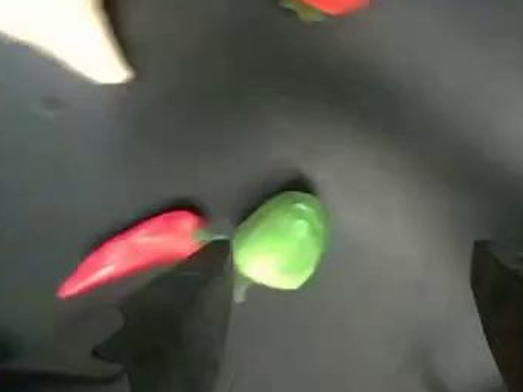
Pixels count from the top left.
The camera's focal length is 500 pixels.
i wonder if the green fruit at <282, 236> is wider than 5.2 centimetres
Nope.
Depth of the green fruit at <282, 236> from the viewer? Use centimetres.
17 centimetres.
